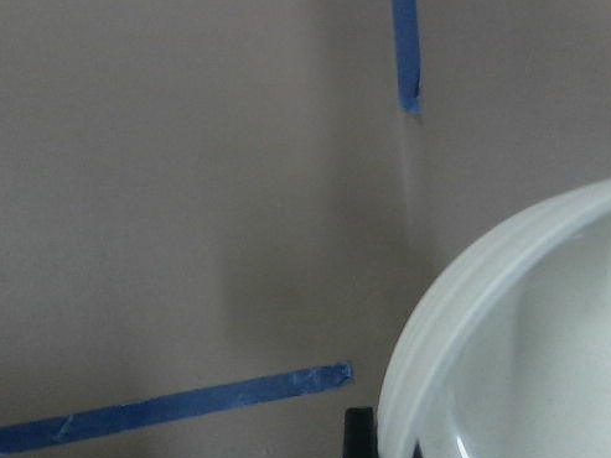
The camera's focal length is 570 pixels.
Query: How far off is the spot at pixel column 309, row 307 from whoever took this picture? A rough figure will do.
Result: Roughly 22 cm.
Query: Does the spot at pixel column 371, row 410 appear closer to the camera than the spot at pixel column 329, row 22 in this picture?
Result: Yes.
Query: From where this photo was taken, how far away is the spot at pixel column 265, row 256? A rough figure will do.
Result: The spot at pixel column 265, row 256 sits about 21 cm away.
